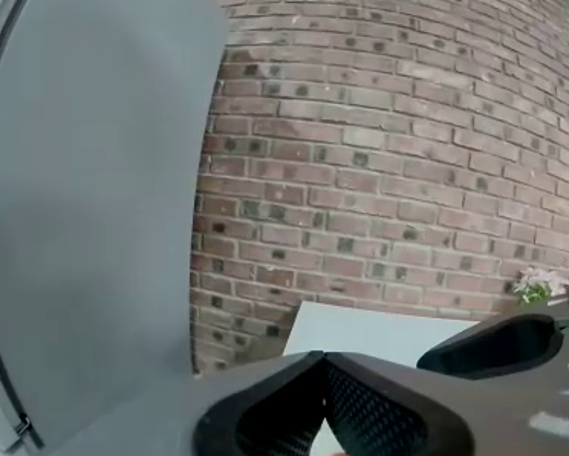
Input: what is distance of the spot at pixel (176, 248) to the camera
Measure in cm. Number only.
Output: 54.4
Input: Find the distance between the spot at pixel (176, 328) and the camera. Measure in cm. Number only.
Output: 56.5
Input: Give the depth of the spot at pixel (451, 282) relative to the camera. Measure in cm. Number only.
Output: 53.3
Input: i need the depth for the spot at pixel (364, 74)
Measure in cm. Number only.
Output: 54.2
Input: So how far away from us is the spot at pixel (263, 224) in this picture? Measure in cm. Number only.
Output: 63.1
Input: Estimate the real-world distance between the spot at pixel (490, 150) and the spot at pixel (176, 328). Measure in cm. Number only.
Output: 99.0
